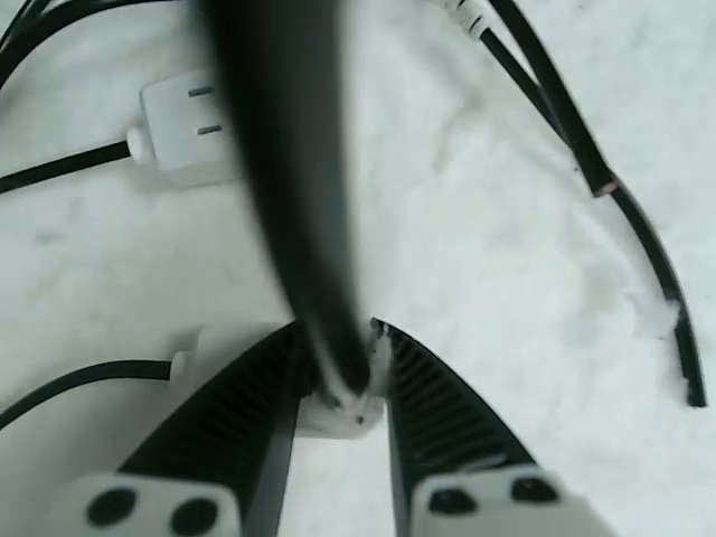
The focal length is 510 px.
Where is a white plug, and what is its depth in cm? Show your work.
Pixel: (182, 139)
Endpoints: (163, 81), (193, 186)
Apparent size = √((193 - 163)² + (186 - 81)²) = 109 px
Actual size ≈ 3.3 cm
Depth = focal length × actual size / apparent size = 510 × 3.3 / 109 = 15.4 cm
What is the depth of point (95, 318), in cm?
15.6
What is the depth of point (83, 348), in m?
0.155
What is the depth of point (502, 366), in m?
0.152
